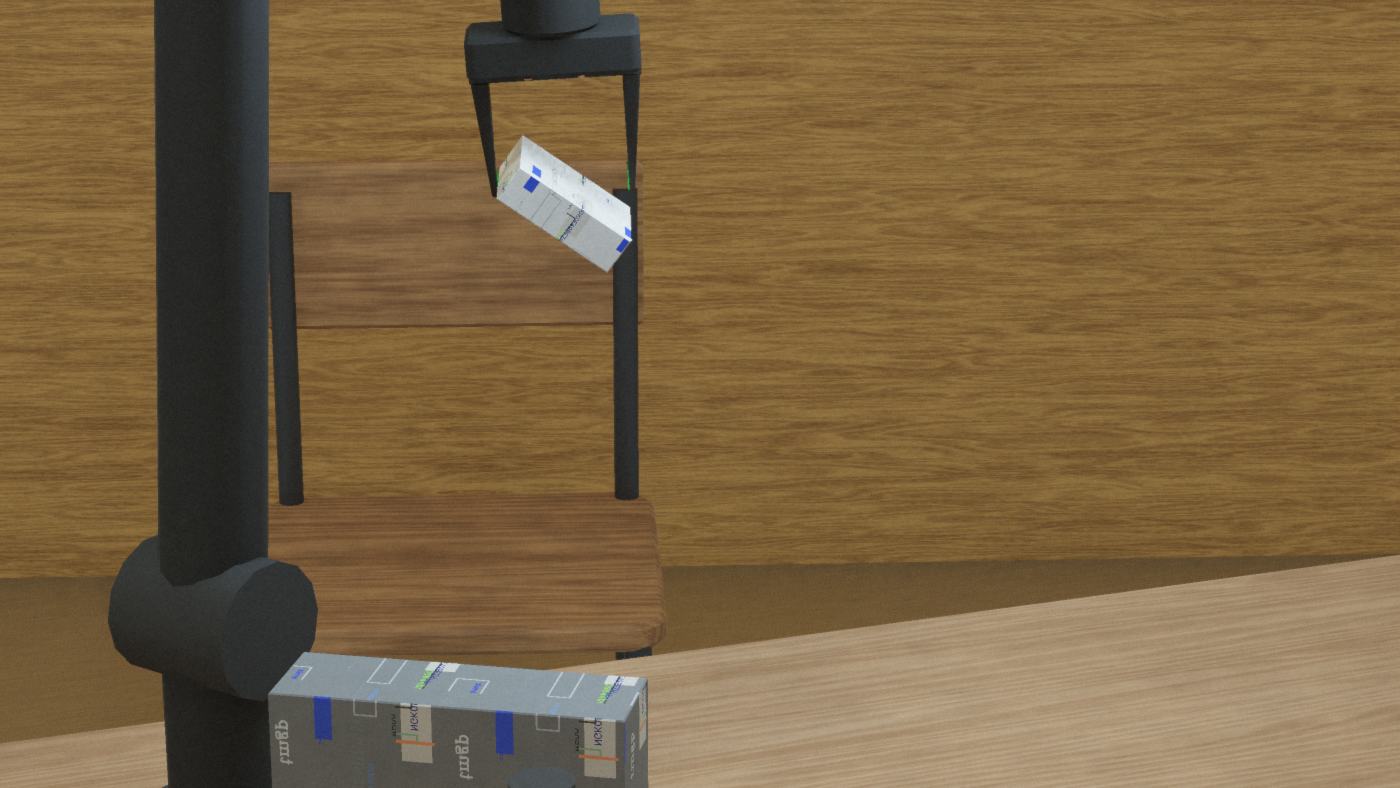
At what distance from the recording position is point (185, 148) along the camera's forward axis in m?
1.57

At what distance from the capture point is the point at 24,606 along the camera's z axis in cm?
420.4

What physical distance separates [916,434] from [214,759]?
9.003 ft

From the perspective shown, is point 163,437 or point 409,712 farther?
point 163,437

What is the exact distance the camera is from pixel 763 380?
429.1cm

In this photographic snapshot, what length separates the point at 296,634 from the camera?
166.0 cm

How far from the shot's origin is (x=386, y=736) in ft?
4.96

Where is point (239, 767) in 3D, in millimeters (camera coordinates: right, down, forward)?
(-267, 216, 1663)

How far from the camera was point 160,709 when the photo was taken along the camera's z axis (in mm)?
3843

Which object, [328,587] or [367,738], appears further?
[328,587]

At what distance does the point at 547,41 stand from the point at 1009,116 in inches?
96.33

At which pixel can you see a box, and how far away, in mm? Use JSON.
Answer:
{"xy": [564, 204], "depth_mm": 1843}

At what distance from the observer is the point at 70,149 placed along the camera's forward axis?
413.2 centimetres

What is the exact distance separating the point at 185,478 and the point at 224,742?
15.9 cm

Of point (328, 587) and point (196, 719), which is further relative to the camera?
point (328, 587)

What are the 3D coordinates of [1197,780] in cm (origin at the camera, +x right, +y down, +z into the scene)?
(31.6, 24.5, 182.1)

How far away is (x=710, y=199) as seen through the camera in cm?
420.5

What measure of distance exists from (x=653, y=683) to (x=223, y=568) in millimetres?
430
